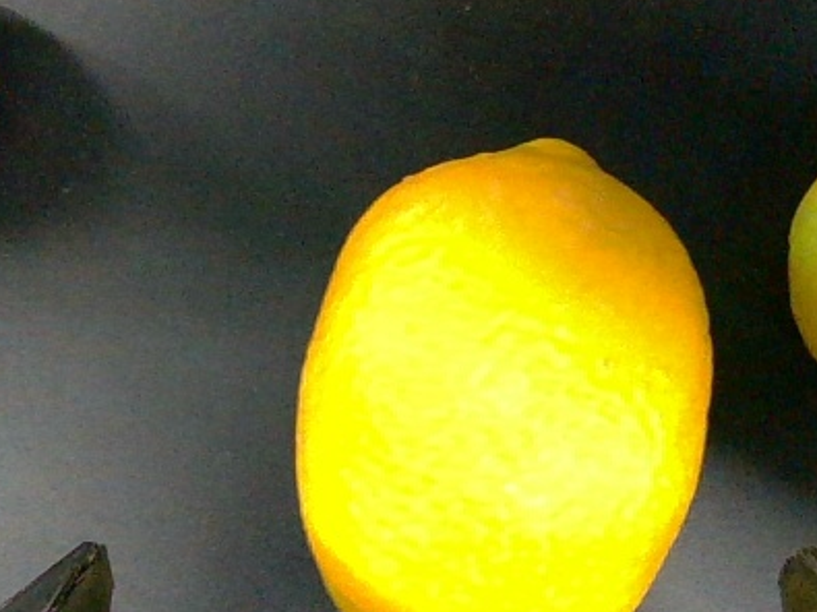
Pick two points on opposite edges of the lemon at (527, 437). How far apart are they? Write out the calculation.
True size ~ 5.7 cm
Edge pixels: (305, 364), (694, 493)
Apparent size = sqrt((694 - 305)**2 + (493 - 364)**2) = 410 px
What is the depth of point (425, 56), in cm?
18.3
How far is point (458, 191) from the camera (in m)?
0.11
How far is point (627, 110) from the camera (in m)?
0.18
